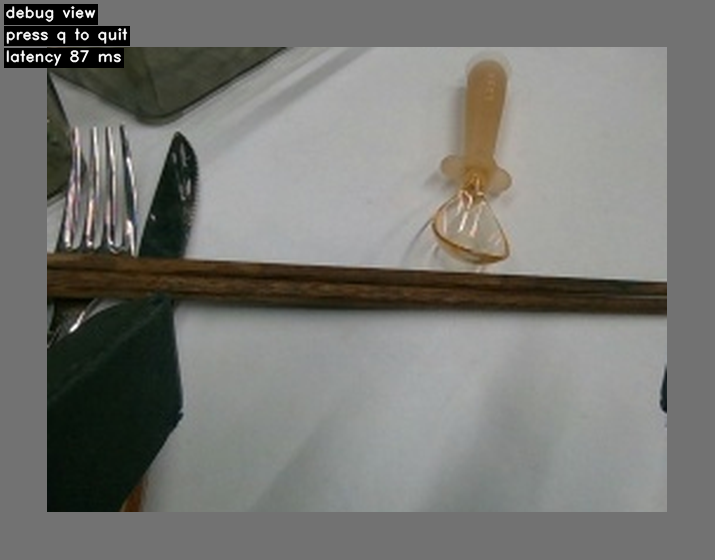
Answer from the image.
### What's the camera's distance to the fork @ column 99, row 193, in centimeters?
~18.1 centimetres

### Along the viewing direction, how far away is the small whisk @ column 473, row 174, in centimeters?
~19.1 centimetres

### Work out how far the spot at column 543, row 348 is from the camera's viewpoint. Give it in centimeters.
~15.7 centimetres

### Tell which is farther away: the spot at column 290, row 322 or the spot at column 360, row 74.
the spot at column 360, row 74

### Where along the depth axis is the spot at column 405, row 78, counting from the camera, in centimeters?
~24.8 centimetres

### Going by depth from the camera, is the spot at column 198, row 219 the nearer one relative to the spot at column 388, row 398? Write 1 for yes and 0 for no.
0

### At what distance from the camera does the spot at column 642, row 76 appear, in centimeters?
~27.1 centimetres

